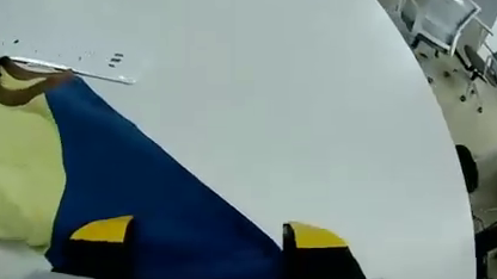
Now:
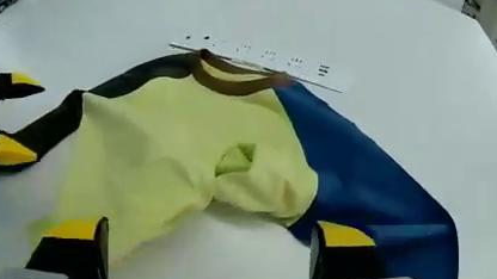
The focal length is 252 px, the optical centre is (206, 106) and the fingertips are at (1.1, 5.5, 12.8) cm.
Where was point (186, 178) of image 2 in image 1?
out of view
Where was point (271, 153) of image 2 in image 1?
[5, 171]
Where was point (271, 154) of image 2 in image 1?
[4, 173]
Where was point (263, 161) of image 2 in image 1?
out of view
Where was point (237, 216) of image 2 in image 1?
[4, 243]
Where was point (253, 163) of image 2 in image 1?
out of view
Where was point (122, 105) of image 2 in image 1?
out of view
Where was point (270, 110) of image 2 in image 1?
[42, 117]
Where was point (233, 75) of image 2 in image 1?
[23, 82]
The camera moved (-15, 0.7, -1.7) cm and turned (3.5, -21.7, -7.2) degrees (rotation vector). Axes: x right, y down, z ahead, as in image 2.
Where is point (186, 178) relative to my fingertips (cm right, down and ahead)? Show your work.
Match in image 1: out of view, so can't triangulate
Depth ≈ 18.7 cm
Right of the camera ≈ -1.5 cm
Down from the camera ≈ 5.5 cm
Offset = (right, down, depth) - fingertips = (-1.5, 5.5, 18.7) - (1.1, 5.5, 12.8) = (-2.6, 0.0, 5.9) cm
Between the fingers? no
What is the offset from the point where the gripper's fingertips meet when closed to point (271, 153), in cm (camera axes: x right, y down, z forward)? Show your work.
Match in image 1: (5, 171)
Lens distortion: too large to triangulate
Depth ≈ 20.3 cm
Right of the camera ≈ 5.5 cm
Down from the camera ≈ 3.9 cm
Offset = (right, down, depth) - fingertips = (5.5, 3.9, 20.3) - (1.1, 5.5, 12.8) = (4.4, -1.6, 7.5) cm
Between the fingers? no
